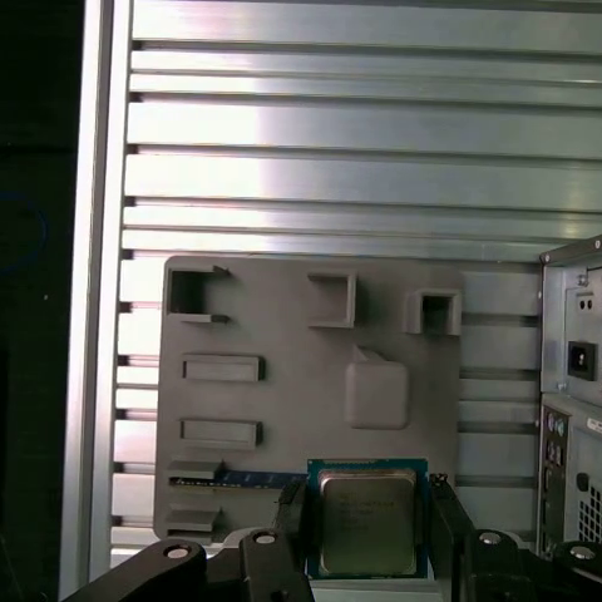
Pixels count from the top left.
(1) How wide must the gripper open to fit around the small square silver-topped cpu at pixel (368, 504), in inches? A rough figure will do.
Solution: The small square silver-topped cpu at pixel (368, 504): about 1 inch.
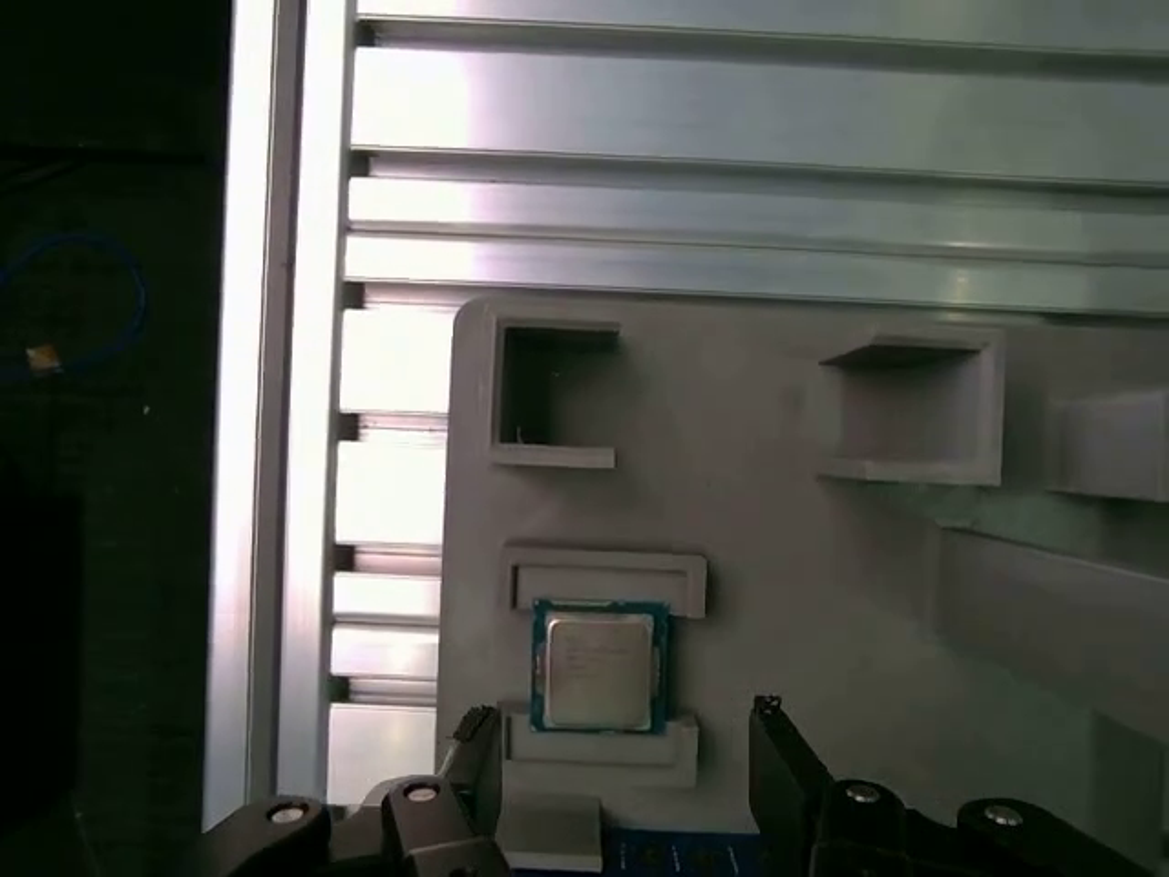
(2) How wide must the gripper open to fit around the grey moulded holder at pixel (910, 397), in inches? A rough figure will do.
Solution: The grey moulded holder at pixel (910, 397): about 2 inches.
